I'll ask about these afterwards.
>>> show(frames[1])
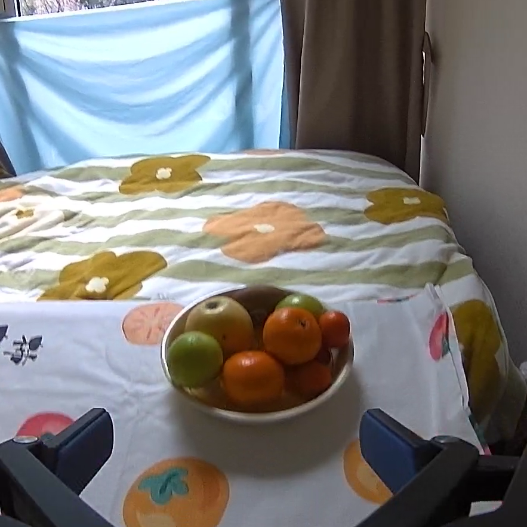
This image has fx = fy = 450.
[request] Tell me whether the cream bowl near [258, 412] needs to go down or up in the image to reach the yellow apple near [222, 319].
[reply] up
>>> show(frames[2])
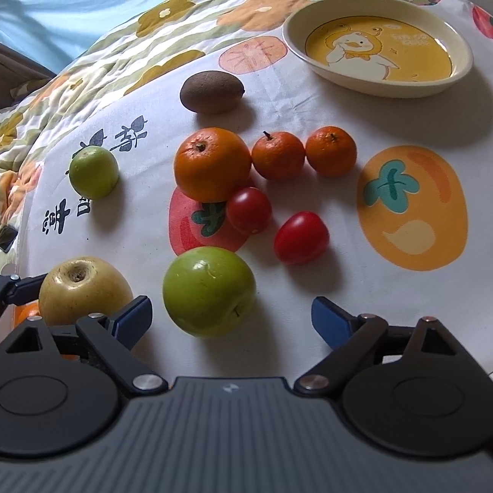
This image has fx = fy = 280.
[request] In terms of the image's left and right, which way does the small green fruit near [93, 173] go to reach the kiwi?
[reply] right
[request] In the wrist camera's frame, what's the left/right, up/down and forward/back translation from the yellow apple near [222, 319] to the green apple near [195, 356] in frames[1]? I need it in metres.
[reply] left 0.024, down 0.033 and back 0.043
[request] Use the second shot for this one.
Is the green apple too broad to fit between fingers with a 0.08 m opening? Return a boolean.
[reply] false
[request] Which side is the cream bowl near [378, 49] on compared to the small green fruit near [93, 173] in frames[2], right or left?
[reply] right
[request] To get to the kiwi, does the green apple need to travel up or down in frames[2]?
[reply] up
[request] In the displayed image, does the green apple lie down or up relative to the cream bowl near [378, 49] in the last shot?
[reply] down
